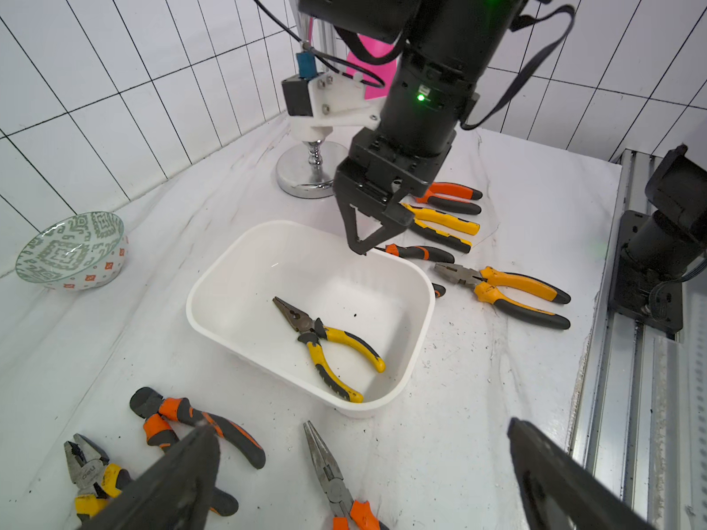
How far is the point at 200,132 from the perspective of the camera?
1.967ft

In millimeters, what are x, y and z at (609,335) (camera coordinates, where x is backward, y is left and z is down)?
(-341, -296, 76)

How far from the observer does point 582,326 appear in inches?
13.75

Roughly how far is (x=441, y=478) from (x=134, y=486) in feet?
0.867

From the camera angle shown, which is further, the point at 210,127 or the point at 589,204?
the point at 210,127

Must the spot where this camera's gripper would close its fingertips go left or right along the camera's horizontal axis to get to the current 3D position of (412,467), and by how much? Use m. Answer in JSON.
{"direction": "right", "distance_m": 0.052}

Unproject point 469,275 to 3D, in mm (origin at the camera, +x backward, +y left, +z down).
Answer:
(-380, -149, 13)

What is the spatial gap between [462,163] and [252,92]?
477mm

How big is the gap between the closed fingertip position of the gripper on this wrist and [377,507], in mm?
209

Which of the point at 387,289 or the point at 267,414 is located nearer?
the point at 267,414

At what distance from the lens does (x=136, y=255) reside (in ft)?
1.403

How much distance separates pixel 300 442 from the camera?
27.9 cm

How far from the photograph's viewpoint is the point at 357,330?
0.347 m

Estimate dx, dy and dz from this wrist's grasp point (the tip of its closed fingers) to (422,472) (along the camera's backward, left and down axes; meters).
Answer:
(-0.168, -0.061, 0.122)

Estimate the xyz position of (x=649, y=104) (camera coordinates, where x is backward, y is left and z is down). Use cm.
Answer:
(-51.8, -52.0, -26.5)

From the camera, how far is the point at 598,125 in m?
0.574

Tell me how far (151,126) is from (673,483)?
2.629 ft

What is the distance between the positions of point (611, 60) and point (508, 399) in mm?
581

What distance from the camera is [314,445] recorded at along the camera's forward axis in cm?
26.5

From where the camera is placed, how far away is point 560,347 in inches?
13.12

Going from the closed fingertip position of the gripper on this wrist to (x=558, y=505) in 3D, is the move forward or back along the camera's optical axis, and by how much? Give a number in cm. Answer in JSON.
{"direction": "back", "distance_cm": 2.5}

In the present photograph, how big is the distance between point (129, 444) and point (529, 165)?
0.682 m

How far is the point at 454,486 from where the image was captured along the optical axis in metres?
0.257

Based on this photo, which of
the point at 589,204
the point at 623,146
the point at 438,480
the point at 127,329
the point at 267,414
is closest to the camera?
the point at 438,480

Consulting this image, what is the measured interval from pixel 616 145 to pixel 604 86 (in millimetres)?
112

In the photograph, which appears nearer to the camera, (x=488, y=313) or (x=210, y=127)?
(x=488, y=313)

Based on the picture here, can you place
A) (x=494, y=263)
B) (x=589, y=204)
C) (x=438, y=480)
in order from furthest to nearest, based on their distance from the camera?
1. (x=589, y=204)
2. (x=494, y=263)
3. (x=438, y=480)
